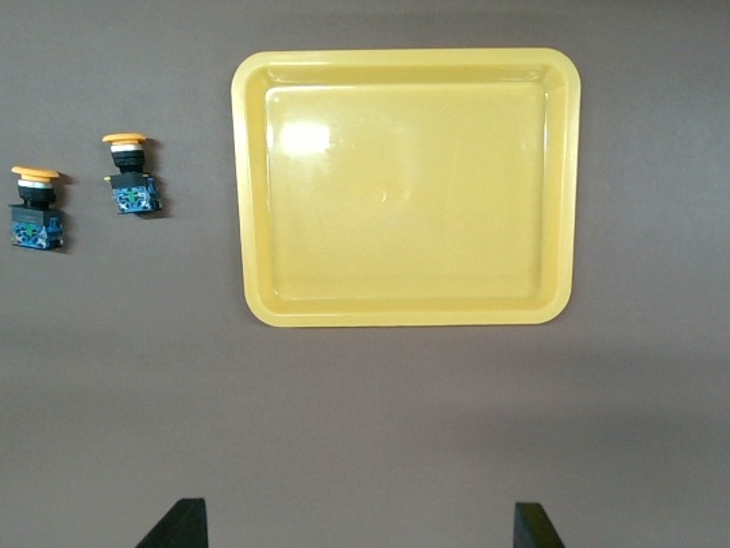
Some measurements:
Q1. How wide does the yellow tray measure in cm? A rough figure will do.
A1. about 34 cm

